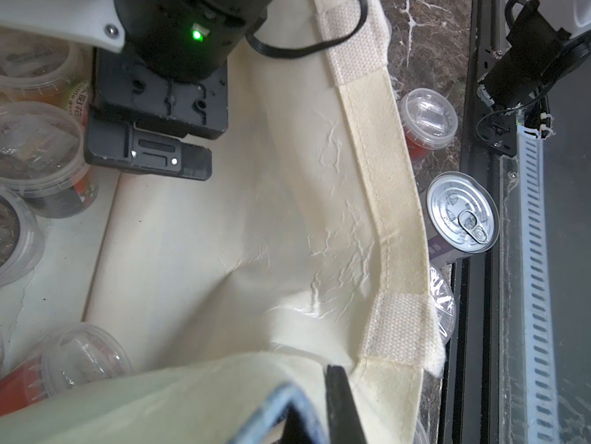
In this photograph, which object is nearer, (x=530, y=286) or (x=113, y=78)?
(x=113, y=78)

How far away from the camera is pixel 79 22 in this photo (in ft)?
0.452

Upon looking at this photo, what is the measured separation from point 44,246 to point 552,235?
0.549 metres

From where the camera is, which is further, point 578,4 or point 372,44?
point 578,4

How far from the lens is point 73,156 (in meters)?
0.237

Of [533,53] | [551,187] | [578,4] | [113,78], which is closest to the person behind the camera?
[113,78]

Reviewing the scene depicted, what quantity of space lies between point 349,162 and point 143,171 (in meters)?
0.119

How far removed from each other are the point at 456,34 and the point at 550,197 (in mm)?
301

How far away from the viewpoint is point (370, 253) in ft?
0.581

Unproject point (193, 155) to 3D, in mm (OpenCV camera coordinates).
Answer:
(-64, -40, 194)

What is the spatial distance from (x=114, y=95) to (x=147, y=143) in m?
0.029

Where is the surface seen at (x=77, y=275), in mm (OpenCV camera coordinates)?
(-174, 40, 258)

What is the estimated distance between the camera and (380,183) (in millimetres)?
179

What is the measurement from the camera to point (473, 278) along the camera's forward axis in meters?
0.326

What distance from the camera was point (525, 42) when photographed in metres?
0.334

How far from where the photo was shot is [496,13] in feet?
1.711

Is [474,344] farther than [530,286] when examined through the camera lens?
No

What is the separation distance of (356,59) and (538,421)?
0.364 metres

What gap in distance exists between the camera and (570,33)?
28.3 cm

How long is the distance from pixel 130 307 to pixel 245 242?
0.331 ft

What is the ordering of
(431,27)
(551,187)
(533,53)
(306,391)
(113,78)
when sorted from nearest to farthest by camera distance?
(306,391), (113,78), (533,53), (551,187), (431,27)

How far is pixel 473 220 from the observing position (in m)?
0.258

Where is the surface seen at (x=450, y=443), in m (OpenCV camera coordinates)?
(0.143, 0.190, 0.266)
